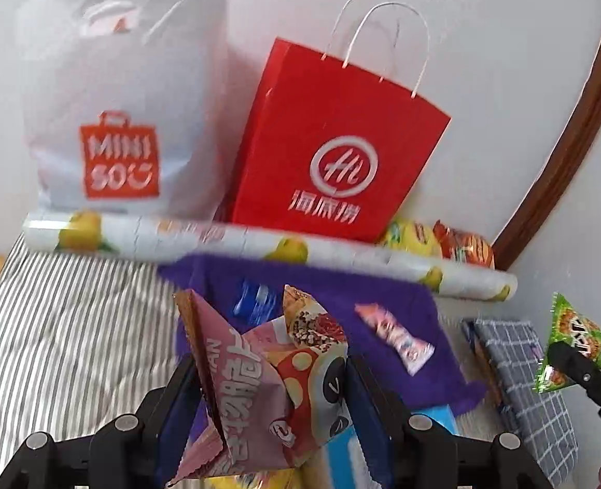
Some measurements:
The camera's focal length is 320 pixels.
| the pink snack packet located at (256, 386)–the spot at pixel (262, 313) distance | 25.7 cm |
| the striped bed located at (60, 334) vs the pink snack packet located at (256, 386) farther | the striped bed |
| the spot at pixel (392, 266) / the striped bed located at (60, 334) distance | 42.6 cm |
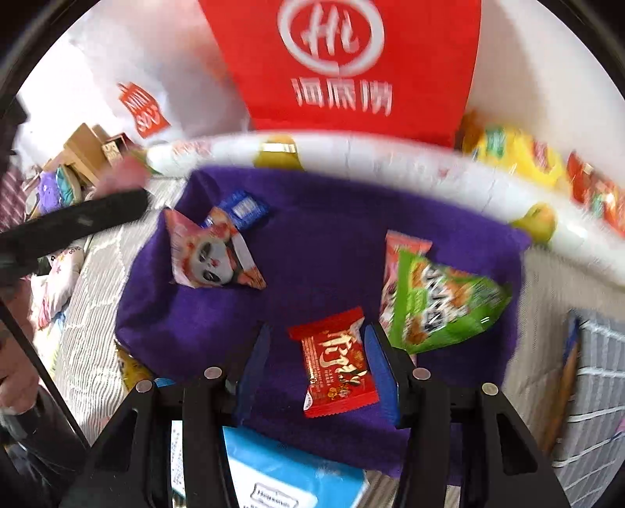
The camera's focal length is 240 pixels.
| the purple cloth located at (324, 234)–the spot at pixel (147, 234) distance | 24.5 cm |
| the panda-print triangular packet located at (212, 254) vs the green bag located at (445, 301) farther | the panda-print triangular packet |
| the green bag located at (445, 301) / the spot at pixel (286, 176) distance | 17.1 cm |
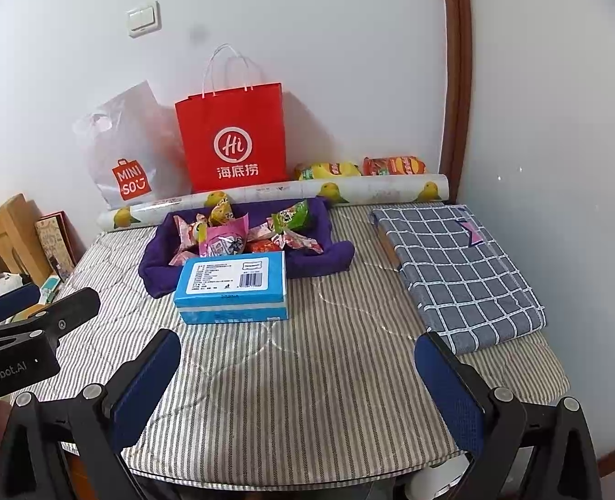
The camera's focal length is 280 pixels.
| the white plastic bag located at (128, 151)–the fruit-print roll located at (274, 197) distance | 35.4 cm |
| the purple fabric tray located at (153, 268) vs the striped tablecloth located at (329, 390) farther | the purple fabric tray |
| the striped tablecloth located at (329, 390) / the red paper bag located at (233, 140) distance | 51.1 cm |
